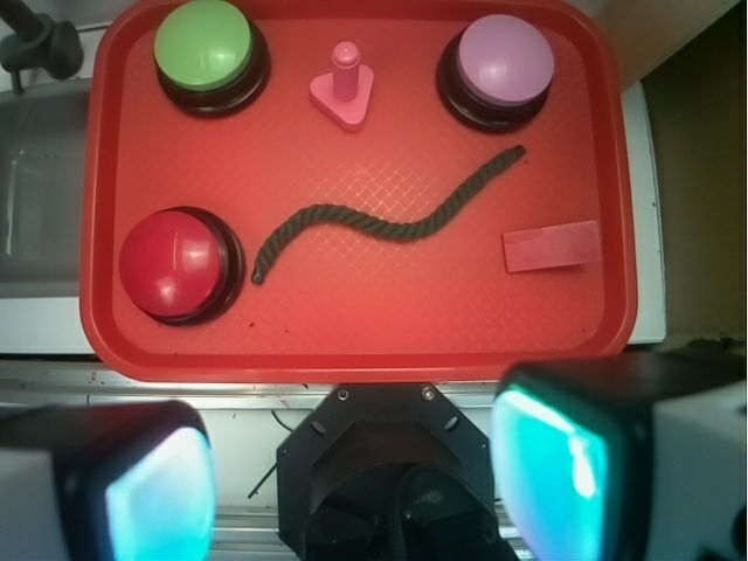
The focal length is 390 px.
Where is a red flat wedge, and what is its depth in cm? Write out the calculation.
Pixel: (552, 246)
Endpoints: (504, 254), (600, 240)
Apparent size = sqrt((600 - 504)**2 + (254 - 240)**2) = 97 px
Real size ~ 7.0 cm
Distance = focal length * real size / apparent size = 390 * 7.0 / 97 = 28.1 cm
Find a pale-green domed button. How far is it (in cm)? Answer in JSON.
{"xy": [205, 47], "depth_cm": 25.6}
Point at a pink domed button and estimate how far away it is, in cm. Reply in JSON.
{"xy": [501, 59], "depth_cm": 26.4}
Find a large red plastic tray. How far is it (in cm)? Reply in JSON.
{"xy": [361, 339], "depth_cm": 28.5}
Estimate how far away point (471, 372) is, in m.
0.273
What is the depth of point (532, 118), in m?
0.293
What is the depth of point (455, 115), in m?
0.291
